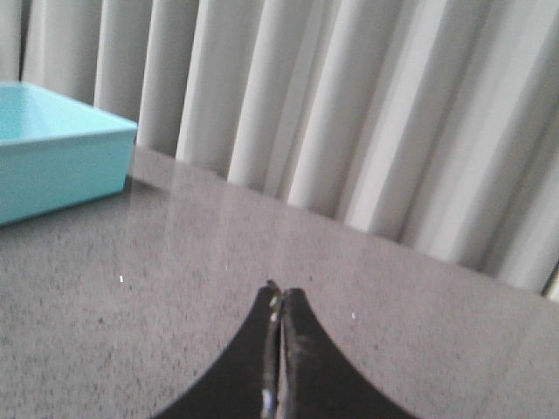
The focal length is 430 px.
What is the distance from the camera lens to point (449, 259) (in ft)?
2.199

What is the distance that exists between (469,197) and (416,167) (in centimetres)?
8.9

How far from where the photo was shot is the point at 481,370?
433 mm

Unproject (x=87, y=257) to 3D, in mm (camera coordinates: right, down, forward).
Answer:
(-206, 60, 455)

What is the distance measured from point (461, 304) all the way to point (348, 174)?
0.273 meters

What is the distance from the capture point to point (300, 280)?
0.511 m

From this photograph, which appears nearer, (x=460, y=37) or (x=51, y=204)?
(x=51, y=204)

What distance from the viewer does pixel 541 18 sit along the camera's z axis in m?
0.546

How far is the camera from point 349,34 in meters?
0.633

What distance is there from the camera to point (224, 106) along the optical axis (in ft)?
2.522

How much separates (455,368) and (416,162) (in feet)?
1.077

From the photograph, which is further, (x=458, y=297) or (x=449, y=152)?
(x=449, y=152)

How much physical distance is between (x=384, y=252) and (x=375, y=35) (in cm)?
32.4

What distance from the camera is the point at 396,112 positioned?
2.103 feet

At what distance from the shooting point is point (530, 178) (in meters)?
0.621

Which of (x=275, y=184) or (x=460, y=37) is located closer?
(x=460, y=37)

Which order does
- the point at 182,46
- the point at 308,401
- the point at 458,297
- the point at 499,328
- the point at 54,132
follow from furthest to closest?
the point at 182,46, the point at 54,132, the point at 458,297, the point at 499,328, the point at 308,401

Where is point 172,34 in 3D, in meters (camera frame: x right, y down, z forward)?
(-0.196, -0.295, 0.764)

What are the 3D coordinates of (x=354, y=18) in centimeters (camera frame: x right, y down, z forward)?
(10.4, -26.4, 62.5)

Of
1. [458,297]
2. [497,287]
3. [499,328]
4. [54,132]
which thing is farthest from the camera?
[54,132]

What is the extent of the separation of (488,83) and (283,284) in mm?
401

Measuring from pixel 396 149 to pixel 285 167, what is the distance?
204 millimetres

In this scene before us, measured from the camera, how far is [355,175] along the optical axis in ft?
2.342
